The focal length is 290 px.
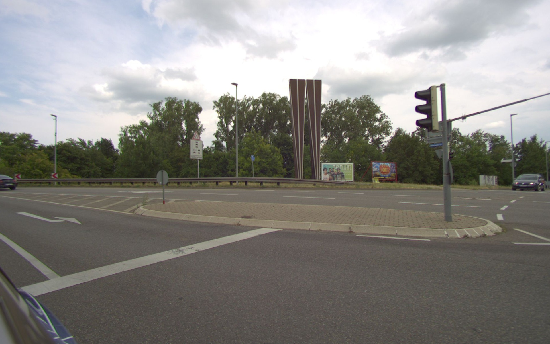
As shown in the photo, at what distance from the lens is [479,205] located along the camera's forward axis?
11.6 meters

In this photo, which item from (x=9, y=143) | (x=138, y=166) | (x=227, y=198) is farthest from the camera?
(x=138, y=166)

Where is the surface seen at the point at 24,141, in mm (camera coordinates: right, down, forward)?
(-44840, -5270, 52115)

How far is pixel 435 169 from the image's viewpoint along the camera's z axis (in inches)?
2691

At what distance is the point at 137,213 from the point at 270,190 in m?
11.3

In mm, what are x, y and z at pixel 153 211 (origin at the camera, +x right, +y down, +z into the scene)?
(-3915, 1332, 9569)

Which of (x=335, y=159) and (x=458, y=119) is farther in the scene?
(x=335, y=159)

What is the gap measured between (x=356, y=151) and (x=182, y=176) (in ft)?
135

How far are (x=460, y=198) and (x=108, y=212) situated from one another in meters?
15.7

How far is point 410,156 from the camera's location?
71.0m

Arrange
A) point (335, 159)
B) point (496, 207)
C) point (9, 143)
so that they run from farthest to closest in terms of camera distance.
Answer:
point (335, 159) → point (9, 143) → point (496, 207)

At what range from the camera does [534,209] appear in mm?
10334

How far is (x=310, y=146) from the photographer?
111 feet

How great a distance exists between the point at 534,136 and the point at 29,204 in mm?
103801

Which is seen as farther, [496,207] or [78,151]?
[78,151]

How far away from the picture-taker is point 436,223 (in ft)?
22.5

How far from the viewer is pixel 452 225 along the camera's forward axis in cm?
669

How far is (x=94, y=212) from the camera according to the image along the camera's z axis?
10275 mm

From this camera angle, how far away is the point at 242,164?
63.9 metres

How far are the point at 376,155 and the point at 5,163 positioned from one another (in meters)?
67.0

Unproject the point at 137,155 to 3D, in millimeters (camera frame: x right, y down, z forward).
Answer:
(-29519, -3313, 63049)

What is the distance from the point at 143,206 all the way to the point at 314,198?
794 centimetres

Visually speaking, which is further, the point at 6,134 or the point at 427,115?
the point at 6,134
